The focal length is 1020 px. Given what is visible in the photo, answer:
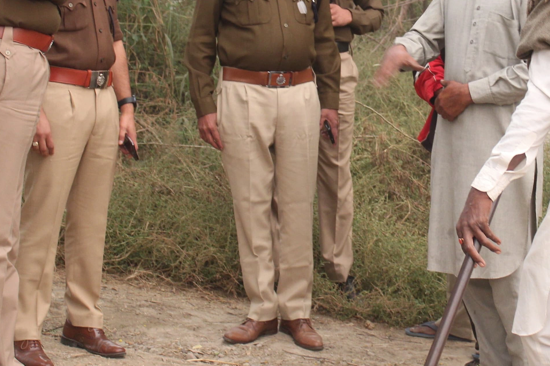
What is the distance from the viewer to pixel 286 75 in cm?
478

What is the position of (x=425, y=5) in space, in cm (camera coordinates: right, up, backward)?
(137, 162, -912)

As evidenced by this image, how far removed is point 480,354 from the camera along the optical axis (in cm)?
401

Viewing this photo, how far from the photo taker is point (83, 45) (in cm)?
419

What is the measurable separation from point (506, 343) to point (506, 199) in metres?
0.57

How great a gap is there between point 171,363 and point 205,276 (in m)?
1.42

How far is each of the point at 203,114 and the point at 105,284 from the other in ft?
4.79

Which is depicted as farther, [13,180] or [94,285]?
[94,285]

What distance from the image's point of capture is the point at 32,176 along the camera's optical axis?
13.8 feet

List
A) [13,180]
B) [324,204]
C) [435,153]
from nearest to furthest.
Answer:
1. [13,180]
2. [435,153]
3. [324,204]

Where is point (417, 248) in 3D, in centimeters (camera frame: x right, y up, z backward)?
(82, -38, -581)

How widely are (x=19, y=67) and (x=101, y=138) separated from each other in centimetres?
86

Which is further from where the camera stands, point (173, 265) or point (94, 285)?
point (173, 265)

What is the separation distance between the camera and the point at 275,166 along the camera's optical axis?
16.0 ft

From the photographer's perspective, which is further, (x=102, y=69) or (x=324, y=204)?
(x=324, y=204)

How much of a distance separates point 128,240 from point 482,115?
2.68m

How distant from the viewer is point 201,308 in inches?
217

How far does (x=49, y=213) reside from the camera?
4239mm

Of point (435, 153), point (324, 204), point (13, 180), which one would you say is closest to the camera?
point (13, 180)

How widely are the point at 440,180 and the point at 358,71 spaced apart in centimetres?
319

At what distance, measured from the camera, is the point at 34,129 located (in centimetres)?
360

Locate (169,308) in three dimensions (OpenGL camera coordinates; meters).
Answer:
(-0.54, -0.65, -5.46)

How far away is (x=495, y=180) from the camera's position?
3034 mm
